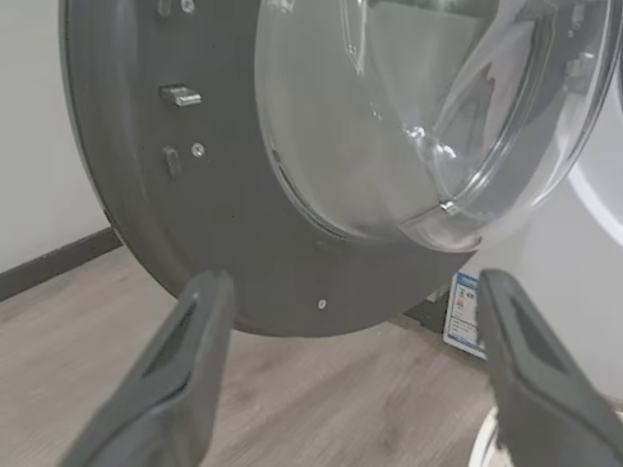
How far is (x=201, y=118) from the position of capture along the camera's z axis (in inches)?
13.68

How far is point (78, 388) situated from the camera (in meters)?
0.89

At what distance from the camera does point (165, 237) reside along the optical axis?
1.217 ft

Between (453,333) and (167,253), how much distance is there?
59.6cm

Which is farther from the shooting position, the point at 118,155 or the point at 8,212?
the point at 8,212

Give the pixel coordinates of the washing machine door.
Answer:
(442, 28)

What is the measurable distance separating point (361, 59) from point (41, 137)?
2.503ft

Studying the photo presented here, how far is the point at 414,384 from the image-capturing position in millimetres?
866

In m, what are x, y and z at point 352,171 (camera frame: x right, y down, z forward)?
(0.028, -0.042, 0.418)

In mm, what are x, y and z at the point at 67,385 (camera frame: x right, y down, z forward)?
(-329, 206, 892)

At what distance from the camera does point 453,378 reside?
87.8 centimetres

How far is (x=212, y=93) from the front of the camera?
1.133 ft

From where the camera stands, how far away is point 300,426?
81.0cm

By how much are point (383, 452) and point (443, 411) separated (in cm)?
10.6

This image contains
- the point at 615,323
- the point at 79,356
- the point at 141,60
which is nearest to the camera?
the point at 141,60

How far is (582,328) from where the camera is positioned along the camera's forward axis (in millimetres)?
737

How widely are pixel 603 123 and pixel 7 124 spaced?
81.0 cm

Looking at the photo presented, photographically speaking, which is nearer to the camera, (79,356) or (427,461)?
(427,461)
